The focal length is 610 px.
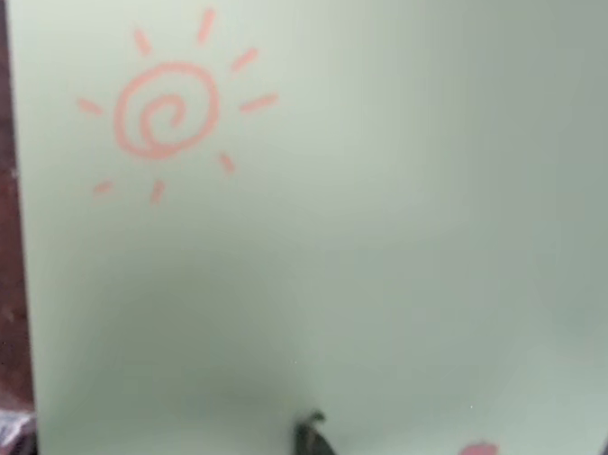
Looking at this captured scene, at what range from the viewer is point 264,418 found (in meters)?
0.095

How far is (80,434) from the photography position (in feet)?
0.285

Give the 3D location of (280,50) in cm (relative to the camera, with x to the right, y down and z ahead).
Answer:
(-0.3, -1.7, 6.3)

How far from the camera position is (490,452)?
113 mm

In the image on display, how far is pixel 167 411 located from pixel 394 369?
1.28 inches

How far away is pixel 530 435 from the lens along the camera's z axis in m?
0.113

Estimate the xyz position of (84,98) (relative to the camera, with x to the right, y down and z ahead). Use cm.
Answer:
(-2.3, -1.2, 5.9)

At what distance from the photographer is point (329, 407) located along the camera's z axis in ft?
0.317

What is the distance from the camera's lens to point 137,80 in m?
0.060

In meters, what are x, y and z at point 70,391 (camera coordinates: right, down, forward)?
(-0.032, 0.021, 0.082)

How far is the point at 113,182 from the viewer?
0.066 meters

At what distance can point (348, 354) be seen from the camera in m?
0.092

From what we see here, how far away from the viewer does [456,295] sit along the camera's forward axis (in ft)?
0.297
